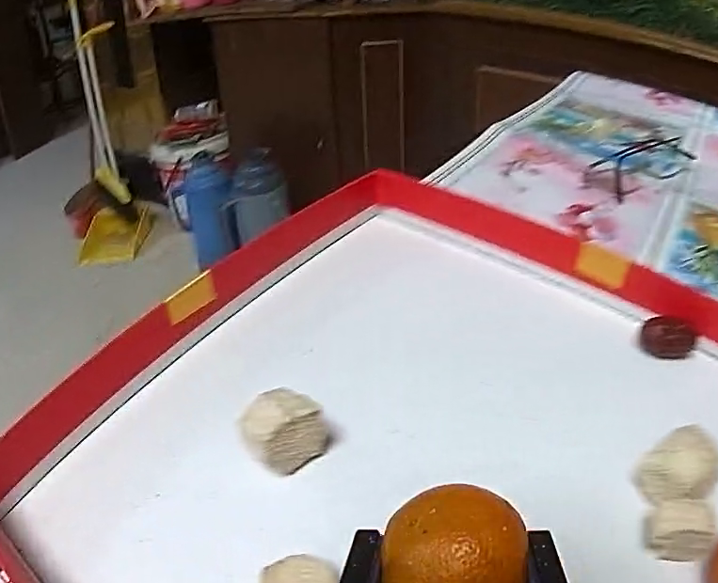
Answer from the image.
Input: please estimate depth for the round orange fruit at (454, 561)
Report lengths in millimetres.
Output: 95 mm
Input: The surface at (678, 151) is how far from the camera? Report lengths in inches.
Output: 17.5 in
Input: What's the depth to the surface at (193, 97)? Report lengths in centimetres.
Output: 197.6 cm
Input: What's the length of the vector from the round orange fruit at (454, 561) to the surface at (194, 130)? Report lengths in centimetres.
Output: 189.2 cm
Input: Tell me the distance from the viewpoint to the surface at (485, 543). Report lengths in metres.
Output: 0.097 m
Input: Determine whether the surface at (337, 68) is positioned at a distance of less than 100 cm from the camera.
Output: No
